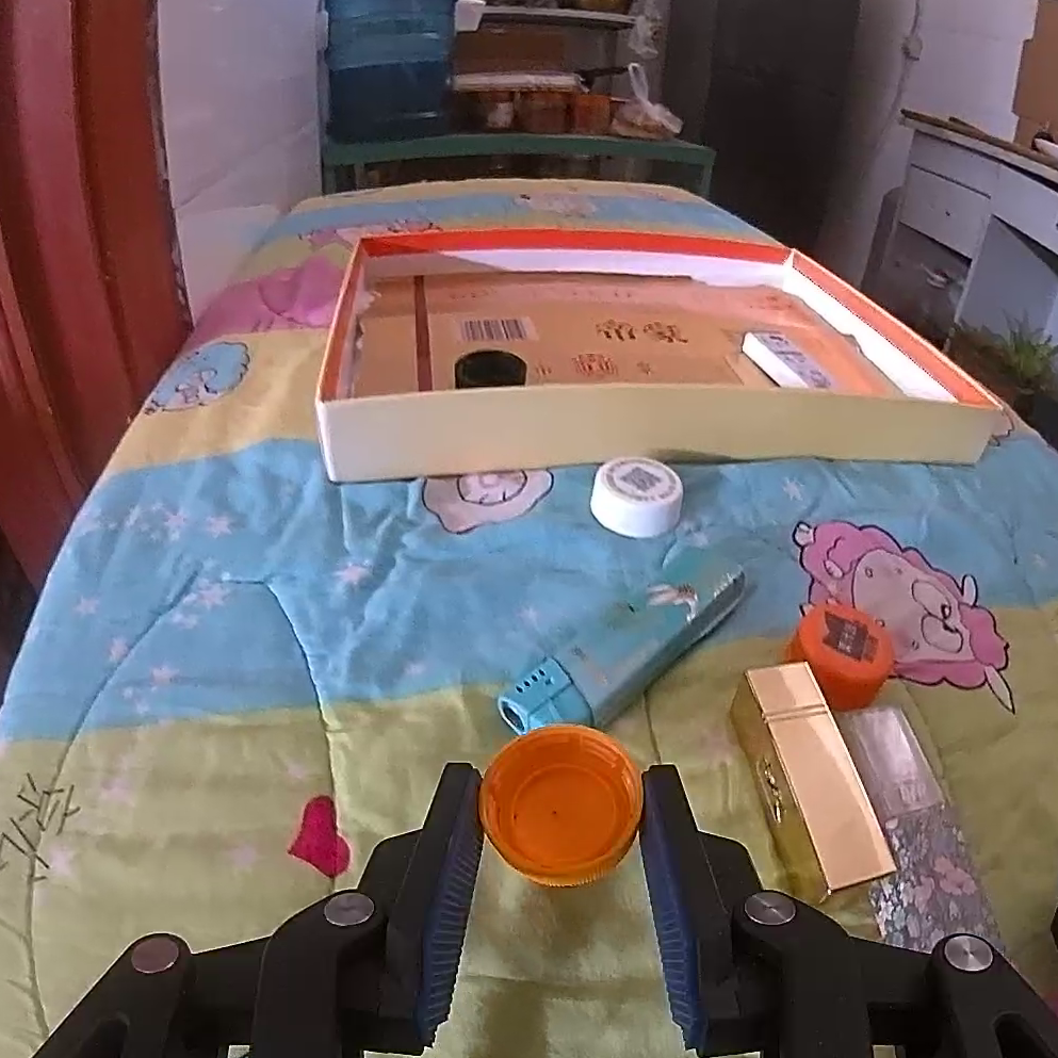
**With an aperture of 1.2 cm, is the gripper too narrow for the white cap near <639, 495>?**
Yep

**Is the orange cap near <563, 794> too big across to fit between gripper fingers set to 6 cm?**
Nope

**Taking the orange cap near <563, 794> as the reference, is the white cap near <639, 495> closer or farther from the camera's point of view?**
farther

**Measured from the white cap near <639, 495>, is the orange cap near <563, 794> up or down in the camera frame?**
down

